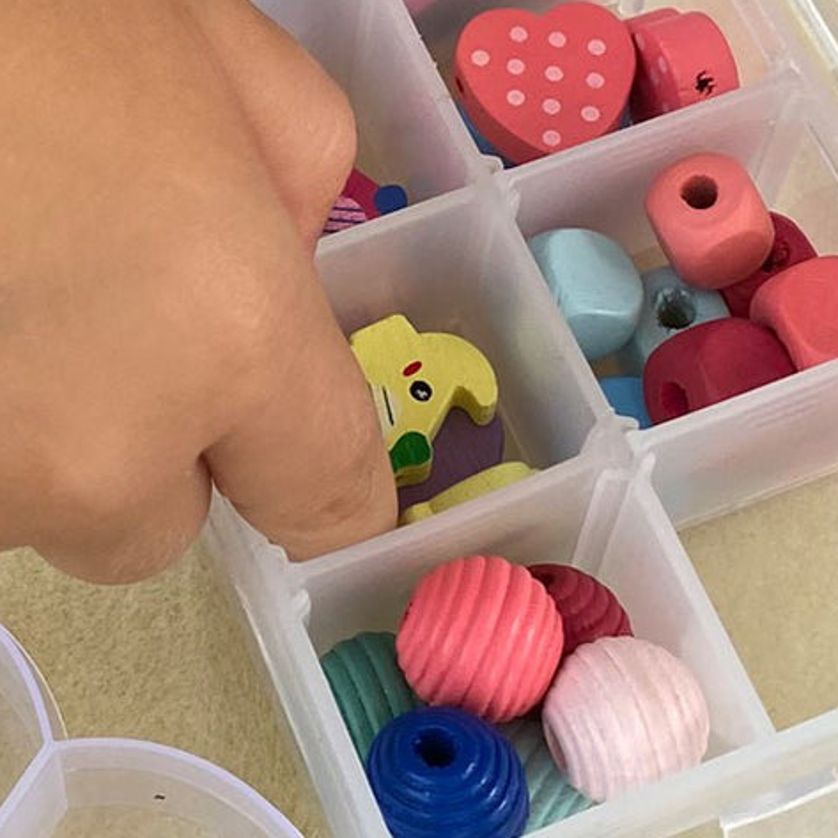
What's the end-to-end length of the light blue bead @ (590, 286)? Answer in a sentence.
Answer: In real life, the light blue bead @ (590, 286) is about 0.012 meters long.
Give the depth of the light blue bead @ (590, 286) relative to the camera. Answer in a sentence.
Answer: Along the camera's viewing axis, the light blue bead @ (590, 286) is 0.279 meters out.
